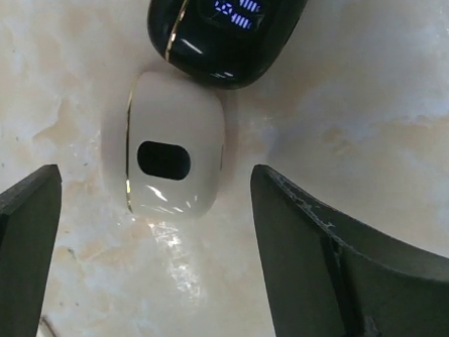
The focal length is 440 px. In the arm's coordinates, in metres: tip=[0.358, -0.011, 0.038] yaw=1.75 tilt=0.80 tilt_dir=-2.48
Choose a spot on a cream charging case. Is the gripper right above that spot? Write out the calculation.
Cream charging case: at (162, 138)
Going straight down, the gripper lands at: (156, 174)
Gap right in the image ≈ 0.002 m
Gap up in the image ≈ 0.013 m
Image right, in the arm's axes = (cos(yaw), sin(yaw)) = (cos(1.75), sin(1.75)) = (-0.178, 0.984)
Image up, in the arm's axes = (-sin(yaw), cos(yaw)) = (-0.984, -0.178)
Move = gap right · image right + gap up · image up = 0.002 · (-0.178, 0.984) + 0.013 · (-0.984, -0.178) = (-0.013, 0.000) m
Goal = tip + move = (0.358, -0.011) + (-0.013, 0.000) = (0.345, -0.011) m
Distance to move = √((-0.013)² + 0.000²) = 0.013 m
Lined up (within 0.02 m)? 0.013 < 0.02, so yes
